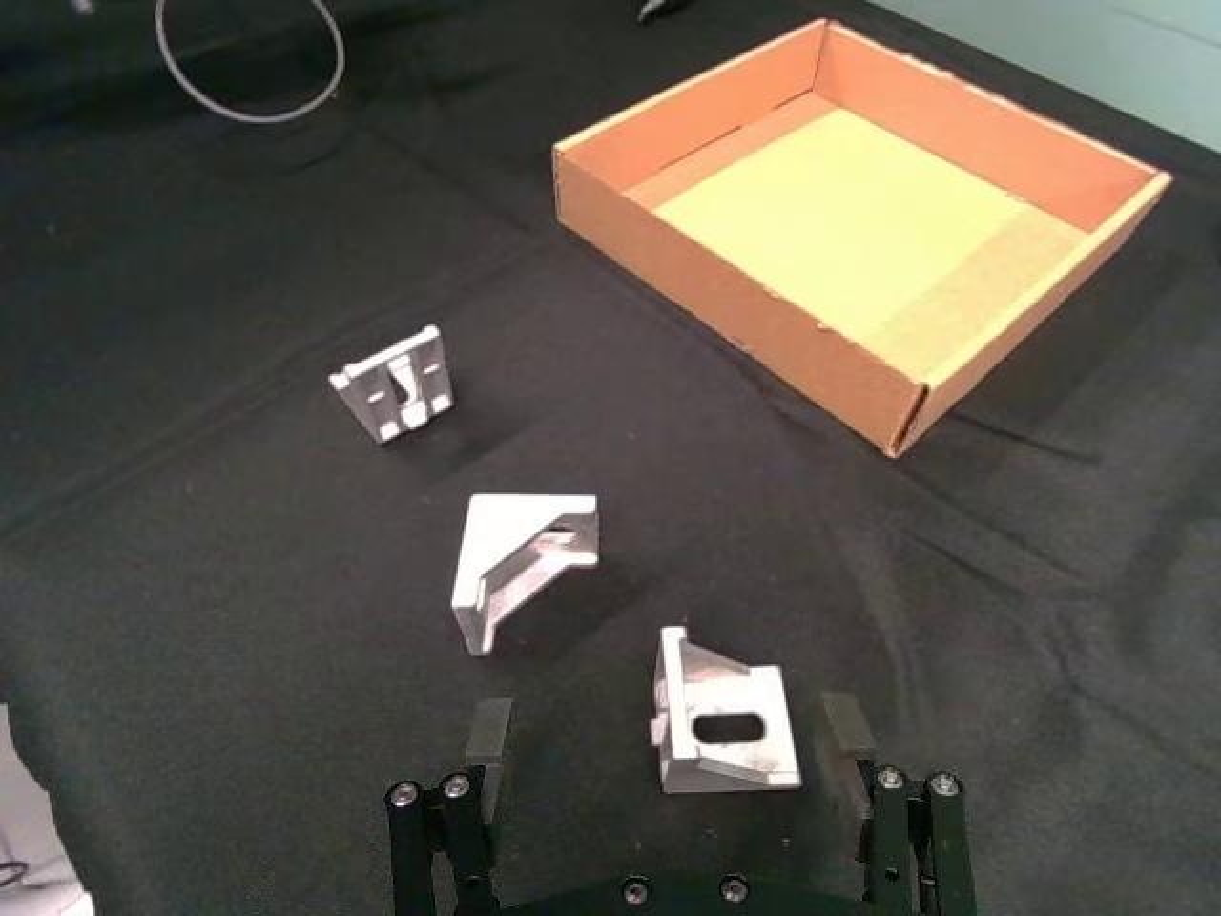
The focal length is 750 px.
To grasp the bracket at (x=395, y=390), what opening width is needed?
1.5 inches, roughly.

